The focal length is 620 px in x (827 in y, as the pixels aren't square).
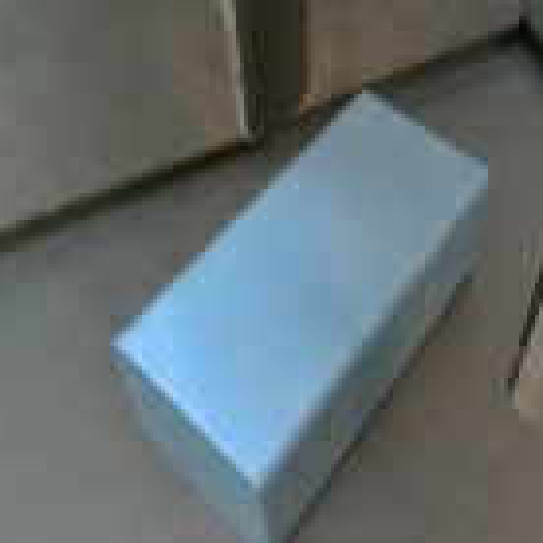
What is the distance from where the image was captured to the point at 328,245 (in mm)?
166

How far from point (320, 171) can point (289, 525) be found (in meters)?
0.076

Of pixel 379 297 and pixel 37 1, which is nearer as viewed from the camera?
pixel 379 297

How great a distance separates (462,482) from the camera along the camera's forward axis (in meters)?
0.160

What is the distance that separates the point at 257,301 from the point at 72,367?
0.220 ft

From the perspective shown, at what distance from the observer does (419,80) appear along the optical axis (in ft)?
0.825

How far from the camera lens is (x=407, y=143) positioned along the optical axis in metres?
0.185

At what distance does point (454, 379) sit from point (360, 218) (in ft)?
0.153

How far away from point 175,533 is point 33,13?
0.133m

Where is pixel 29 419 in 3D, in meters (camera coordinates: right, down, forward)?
(-0.069, 0.032, 0.183)

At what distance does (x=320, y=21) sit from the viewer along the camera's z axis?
235mm

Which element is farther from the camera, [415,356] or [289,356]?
[415,356]

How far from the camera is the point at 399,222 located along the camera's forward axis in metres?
0.169

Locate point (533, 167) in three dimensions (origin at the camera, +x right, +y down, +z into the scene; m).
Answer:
(0.098, -0.030, 0.224)

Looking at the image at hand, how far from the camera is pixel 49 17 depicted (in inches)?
8.41

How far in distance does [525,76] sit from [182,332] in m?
0.177

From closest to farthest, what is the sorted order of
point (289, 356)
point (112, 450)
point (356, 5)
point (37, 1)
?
point (289, 356) < point (112, 450) < point (37, 1) < point (356, 5)

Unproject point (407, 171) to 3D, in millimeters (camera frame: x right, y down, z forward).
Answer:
(40, -22, 179)

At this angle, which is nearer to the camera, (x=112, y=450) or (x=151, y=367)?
(x=151, y=367)

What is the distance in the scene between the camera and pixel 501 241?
205 mm

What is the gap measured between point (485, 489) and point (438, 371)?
0.032 meters

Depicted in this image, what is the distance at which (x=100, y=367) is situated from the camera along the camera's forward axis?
0.626 ft

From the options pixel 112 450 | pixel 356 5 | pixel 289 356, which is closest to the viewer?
pixel 289 356
